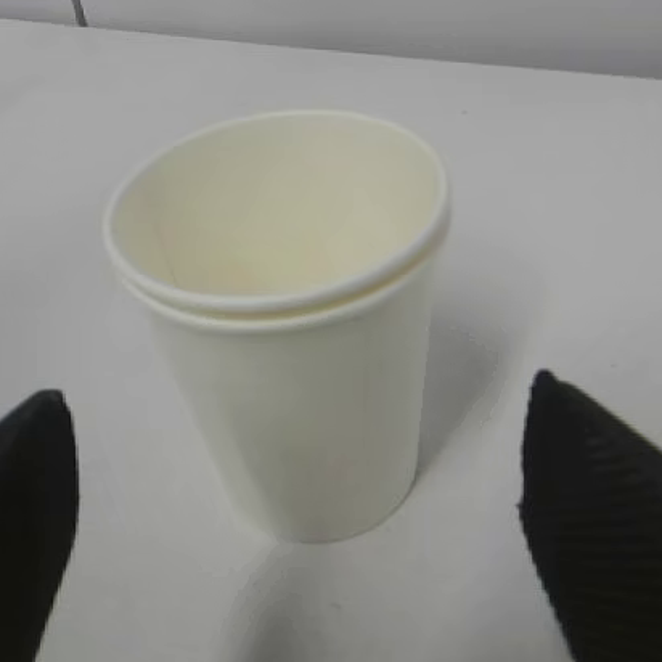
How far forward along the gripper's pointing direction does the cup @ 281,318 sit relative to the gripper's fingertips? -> 3 cm.
